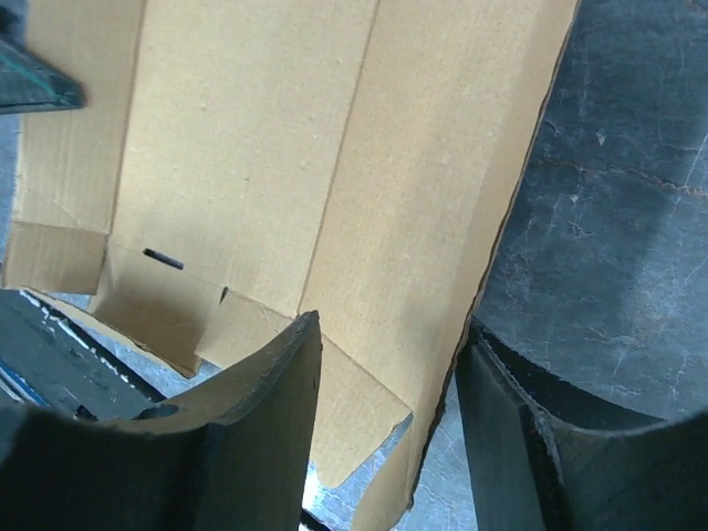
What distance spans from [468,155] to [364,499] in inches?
6.47

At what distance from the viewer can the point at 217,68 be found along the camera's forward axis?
254mm

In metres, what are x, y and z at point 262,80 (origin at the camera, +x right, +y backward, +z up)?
(-0.045, -0.242, 0.092)

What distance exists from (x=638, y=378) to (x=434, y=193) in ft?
0.350

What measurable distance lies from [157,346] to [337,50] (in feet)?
0.587

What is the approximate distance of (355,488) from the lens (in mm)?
231

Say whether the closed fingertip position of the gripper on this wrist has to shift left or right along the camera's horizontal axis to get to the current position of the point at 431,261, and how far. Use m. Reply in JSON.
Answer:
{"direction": "right", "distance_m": 0.023}

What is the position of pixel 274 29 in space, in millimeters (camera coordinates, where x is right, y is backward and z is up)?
(-38, -237, 116)

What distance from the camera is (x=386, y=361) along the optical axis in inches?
8.46

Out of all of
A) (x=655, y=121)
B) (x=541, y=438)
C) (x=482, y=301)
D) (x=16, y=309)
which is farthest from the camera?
(x=16, y=309)

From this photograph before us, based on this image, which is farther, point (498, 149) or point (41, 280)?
point (41, 280)

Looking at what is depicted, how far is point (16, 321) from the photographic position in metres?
0.357

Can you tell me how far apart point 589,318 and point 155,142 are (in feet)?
0.793

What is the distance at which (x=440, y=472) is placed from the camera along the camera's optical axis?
209 millimetres

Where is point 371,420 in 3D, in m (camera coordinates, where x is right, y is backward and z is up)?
(0.009, -0.221, -0.072)

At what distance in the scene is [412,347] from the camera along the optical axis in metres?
0.208

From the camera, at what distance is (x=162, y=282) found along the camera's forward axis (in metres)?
0.282

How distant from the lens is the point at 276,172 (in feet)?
0.790

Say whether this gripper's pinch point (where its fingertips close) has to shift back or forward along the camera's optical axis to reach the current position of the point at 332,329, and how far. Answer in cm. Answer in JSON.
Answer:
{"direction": "forward", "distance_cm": 8.0}

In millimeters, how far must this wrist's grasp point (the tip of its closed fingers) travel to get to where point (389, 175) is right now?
82

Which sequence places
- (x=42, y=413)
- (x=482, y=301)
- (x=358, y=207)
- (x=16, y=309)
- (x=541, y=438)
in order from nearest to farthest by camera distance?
(x=42, y=413), (x=541, y=438), (x=482, y=301), (x=358, y=207), (x=16, y=309)

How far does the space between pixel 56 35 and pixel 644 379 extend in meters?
0.321

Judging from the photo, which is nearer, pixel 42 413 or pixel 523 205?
pixel 42 413

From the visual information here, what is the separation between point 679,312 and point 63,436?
0.614 ft

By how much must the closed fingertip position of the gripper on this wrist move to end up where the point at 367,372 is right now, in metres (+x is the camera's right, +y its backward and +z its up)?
(-0.004, -0.072, -0.032)

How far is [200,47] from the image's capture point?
259 mm
